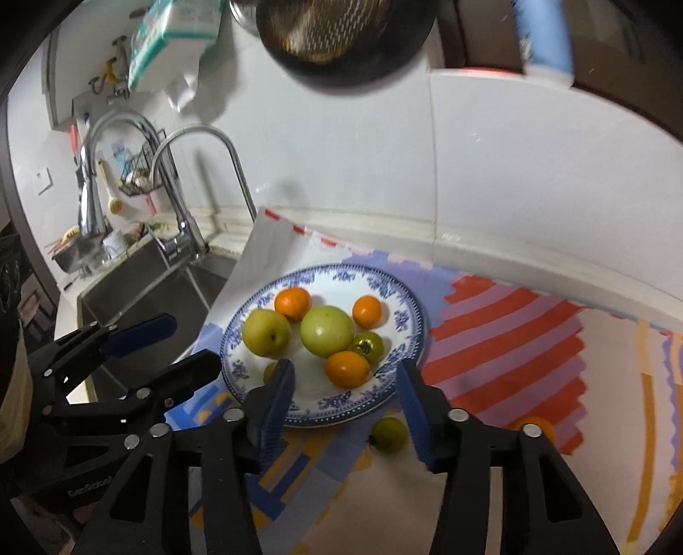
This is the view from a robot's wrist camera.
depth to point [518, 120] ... 0.17 m.
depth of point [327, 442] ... 0.19 m.
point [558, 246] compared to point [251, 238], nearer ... Point [558, 246].
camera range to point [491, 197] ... 0.24 m.
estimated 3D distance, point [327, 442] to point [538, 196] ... 0.31 m.
